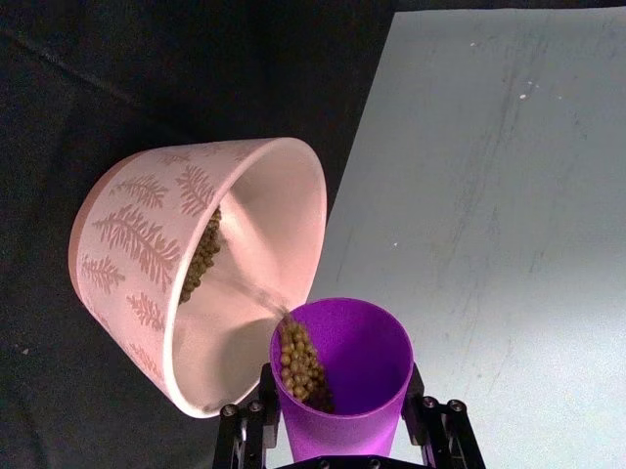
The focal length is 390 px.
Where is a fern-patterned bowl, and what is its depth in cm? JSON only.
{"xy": [201, 349], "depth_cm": 21.1}
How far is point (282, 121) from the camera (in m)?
0.309
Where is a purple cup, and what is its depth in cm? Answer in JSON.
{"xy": [362, 342], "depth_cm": 16.3}
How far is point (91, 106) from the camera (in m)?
0.163
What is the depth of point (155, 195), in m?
0.147
